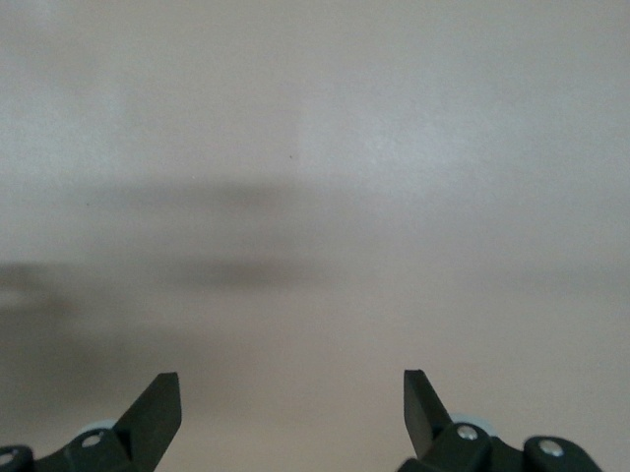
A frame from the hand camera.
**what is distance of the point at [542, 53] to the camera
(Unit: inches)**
Around 15.9 inches.

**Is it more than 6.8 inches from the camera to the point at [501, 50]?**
Yes

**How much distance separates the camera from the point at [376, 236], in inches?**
About 17.4 inches.

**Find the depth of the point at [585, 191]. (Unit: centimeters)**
About 42.7 centimeters.

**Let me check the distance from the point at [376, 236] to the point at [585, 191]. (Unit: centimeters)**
About 24.1 centimeters, straight-line.

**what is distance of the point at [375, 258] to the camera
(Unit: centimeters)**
The camera is 44.7 centimeters from the point at [375, 258].

